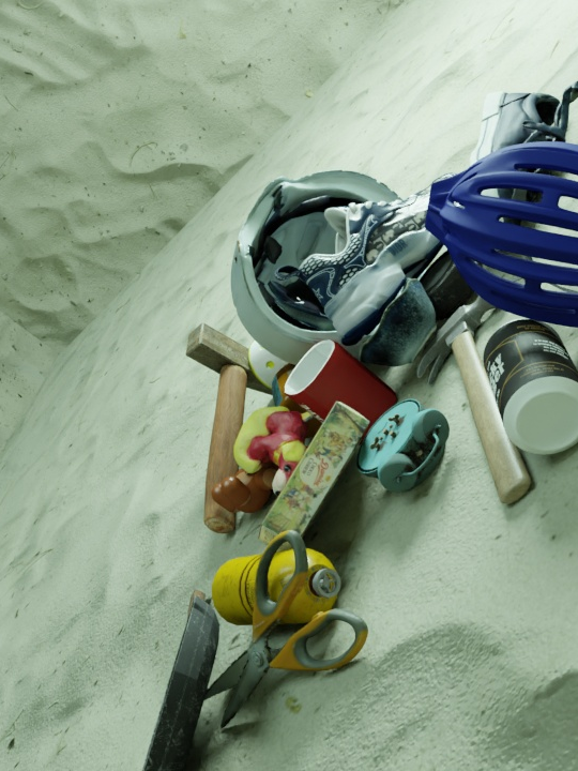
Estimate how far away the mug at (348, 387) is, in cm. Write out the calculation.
Edge pixels: (301, 358), (375, 421)
Physical span ≈ 11.2 cm
Apparent span = sqrt((375 - 301)^2 + (421 - 358)^2) = 97 px
Focal length ≈ 980 px
Distance = focal length * physical span / apparent span = 980 * 11.2 / 97 = 113.2 cm
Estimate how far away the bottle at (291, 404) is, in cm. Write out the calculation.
Edge pixels: (278, 370), (310, 438)
Physical span ≈ 9.7 cm
Apparent span = sqrt((310 - 278)^2 + (438 - 370)^2) = 75 px
Distance = focal length * physical span / apparent span = 980 * 9.7 / 75 = 126.7 cm
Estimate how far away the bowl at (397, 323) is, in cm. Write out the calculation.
Edge pixels: (420, 282), (364, 363)
Physical span ≈ 10.8 cm
Apparent span = sqrt((420 - 364)^2 + (363 - 282)^2) = 98 px
Distance = focal length * physical span / apparent span = 980 * 10.8 / 98 = 108.0 cm
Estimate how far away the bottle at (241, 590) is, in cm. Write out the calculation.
Edge pixels: (211, 600), (335, 600)
Physical span ≈ 11.9 cm
Apparent span = 335 - 211 = 124 px
Distance = focal length * physical span / apparent span = 980 * 11.9 / 124 = 94.0 cm
